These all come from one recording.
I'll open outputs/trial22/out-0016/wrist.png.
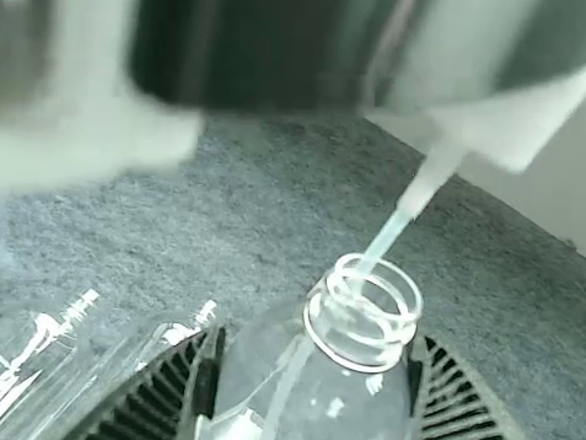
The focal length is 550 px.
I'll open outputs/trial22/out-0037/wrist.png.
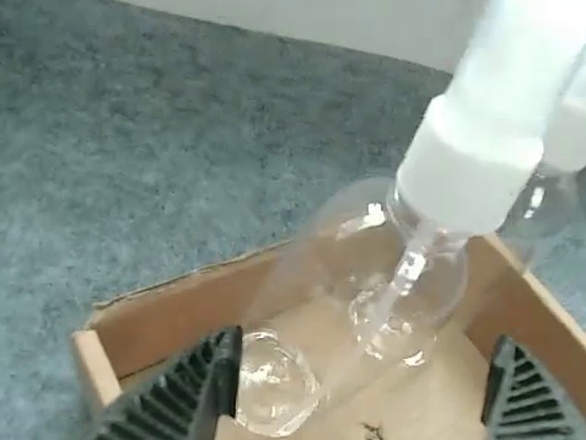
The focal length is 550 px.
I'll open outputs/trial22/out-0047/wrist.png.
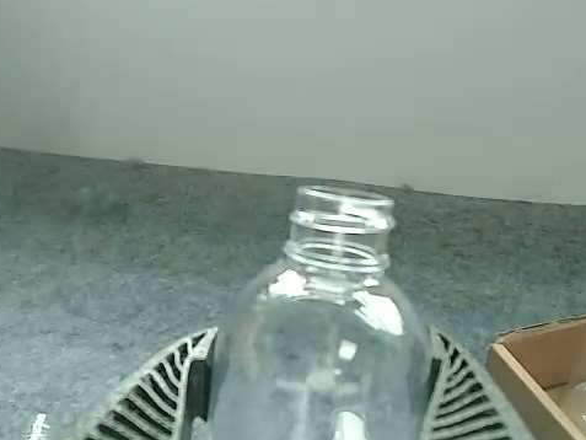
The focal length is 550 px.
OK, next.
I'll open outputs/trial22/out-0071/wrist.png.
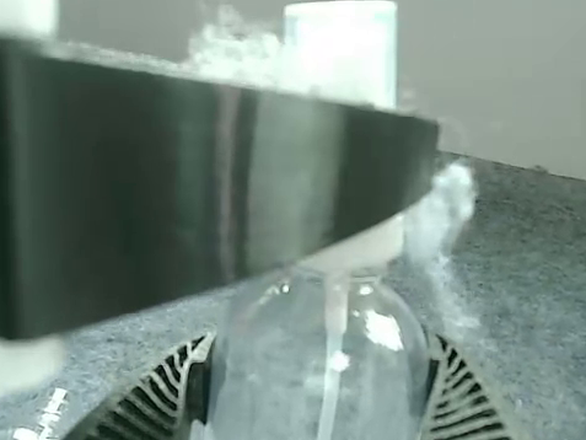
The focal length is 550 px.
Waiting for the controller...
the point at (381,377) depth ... 4.2 inches
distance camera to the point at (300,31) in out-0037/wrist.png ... 13.4 inches
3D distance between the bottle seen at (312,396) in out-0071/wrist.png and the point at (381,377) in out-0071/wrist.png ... 0.5 inches
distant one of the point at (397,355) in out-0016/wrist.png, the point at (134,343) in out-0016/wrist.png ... The point at (134,343) in out-0016/wrist.png
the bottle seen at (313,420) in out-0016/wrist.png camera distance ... 4.2 inches
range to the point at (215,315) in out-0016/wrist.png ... 10.5 inches
